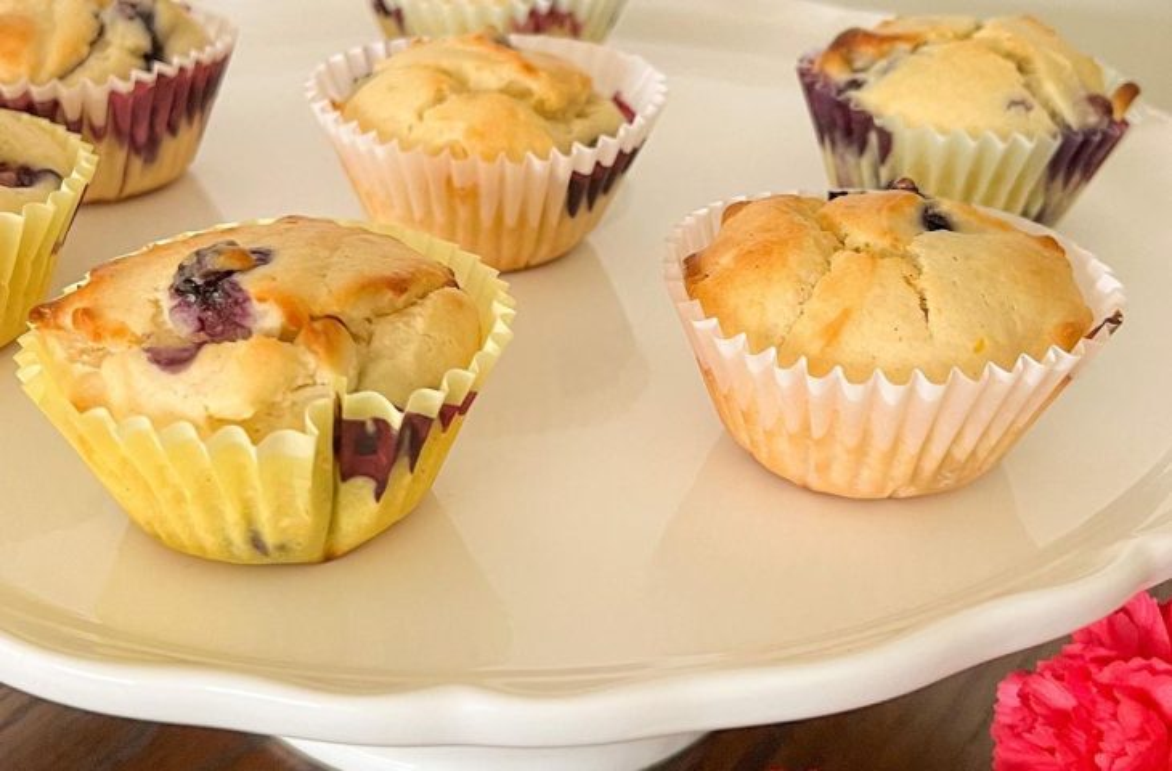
Along the camera's viewing axis, the pleated paper liner near (283,468) is 0.308 m out.
Side to side, the width of the pleated paper liner near (283,468) is about 0.057 m.
A grasp on the blueberry muffin near (267,381) requires a jaw opening of about 0.065 m.
The real-world length of the golden brown muffin crust near (259,326) comes to approximately 0.063 m.
